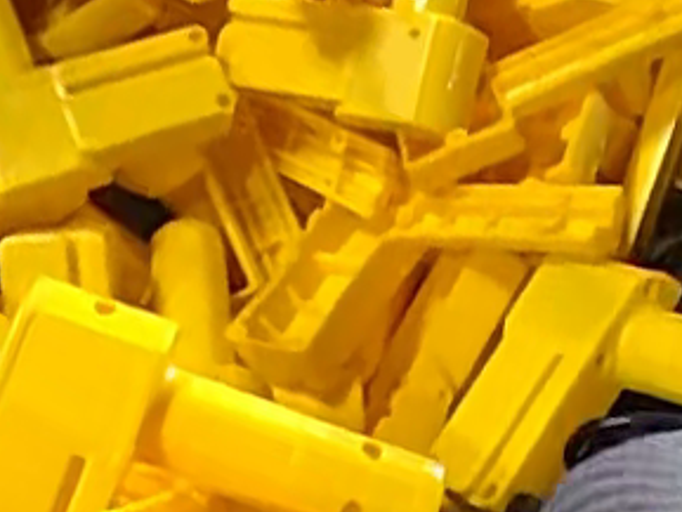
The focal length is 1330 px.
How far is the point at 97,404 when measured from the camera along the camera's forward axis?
0.399 m

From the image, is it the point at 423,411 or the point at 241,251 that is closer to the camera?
the point at 423,411

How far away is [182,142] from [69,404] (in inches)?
6.72

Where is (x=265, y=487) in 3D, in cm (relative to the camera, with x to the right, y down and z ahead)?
(-2.3, 7.1, 41.1)

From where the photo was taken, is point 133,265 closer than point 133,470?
No

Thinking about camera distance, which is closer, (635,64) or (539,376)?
(539,376)

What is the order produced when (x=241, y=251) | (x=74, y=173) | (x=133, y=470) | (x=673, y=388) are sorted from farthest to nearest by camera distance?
1. (x=241, y=251)
2. (x=74, y=173)
3. (x=673, y=388)
4. (x=133, y=470)

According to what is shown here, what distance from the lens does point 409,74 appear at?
54.1 cm

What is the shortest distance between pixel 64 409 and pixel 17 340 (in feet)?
0.083

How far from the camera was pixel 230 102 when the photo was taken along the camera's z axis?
1.742 feet

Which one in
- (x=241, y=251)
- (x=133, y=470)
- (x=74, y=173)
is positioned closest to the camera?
(x=133, y=470)

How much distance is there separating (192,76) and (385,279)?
114mm

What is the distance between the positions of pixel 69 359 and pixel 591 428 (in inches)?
7.31

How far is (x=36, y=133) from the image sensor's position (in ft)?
1.692

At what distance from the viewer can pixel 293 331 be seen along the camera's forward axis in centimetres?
55.0

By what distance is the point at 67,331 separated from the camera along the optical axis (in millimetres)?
400

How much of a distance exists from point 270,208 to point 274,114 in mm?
44

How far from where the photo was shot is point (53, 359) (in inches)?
15.70

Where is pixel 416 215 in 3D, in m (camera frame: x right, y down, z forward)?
(0.031, -0.017, 0.549)

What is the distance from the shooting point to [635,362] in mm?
466

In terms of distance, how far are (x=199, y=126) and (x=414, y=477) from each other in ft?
0.603

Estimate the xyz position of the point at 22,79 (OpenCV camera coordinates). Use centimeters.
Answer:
(-12.4, -6.9, 52.1)

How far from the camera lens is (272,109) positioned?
568 mm
